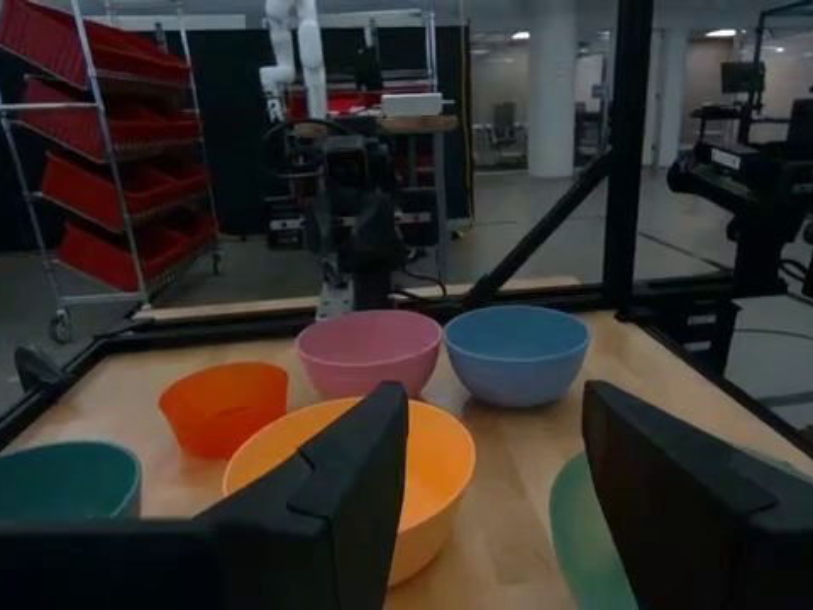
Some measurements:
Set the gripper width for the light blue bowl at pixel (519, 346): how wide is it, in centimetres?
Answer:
Best guess: 13.2 centimetres.
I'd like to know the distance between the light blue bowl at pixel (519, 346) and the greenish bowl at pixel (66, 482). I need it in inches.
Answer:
Just about 17.6 inches.
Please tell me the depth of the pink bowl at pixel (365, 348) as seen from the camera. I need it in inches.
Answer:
Around 25.1 inches.
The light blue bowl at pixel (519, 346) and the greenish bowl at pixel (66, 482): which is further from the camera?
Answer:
The light blue bowl is the farther one.
